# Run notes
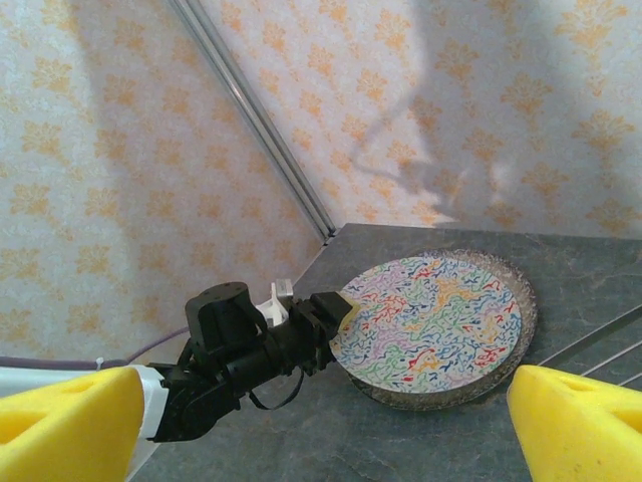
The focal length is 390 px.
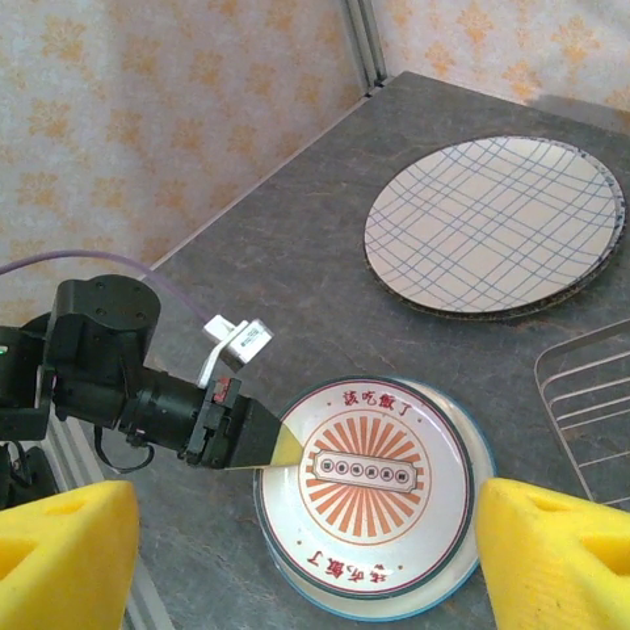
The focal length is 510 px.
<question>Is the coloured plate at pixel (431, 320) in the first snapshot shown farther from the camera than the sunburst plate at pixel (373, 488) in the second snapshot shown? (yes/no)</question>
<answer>Yes</answer>
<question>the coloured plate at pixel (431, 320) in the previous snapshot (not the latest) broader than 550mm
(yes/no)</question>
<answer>No</answer>
